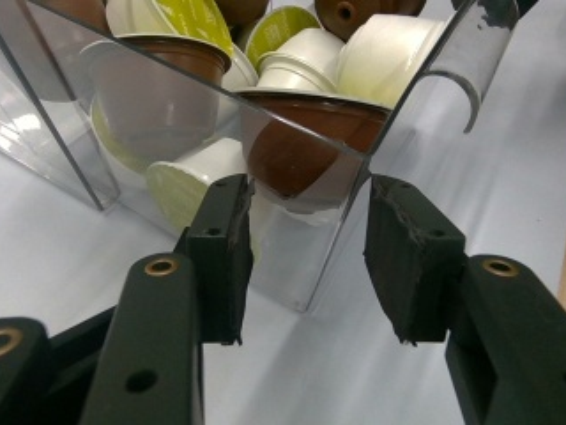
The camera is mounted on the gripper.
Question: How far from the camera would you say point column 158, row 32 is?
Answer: ~13.6 cm.

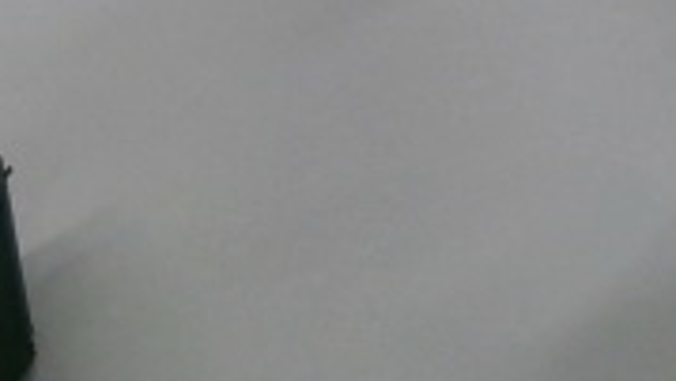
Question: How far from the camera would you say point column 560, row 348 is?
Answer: ~8.8 cm.

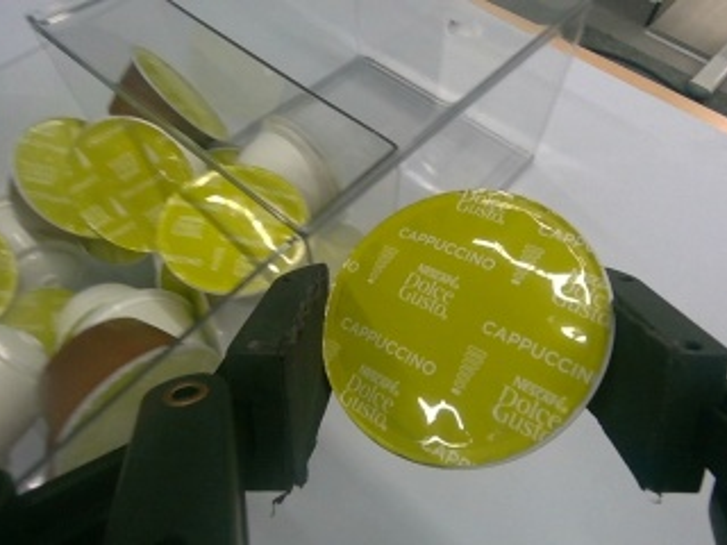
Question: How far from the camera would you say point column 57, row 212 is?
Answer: ~20.2 cm.

